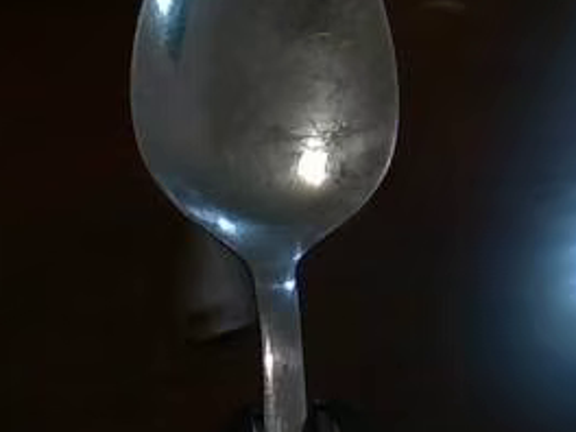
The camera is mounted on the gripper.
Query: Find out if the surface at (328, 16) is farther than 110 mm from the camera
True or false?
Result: true
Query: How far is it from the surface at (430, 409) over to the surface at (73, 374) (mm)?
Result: 98 mm
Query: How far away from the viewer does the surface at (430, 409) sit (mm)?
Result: 229 mm
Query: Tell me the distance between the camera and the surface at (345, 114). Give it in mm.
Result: 135 mm
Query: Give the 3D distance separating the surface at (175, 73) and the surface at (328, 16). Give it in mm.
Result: 25 mm
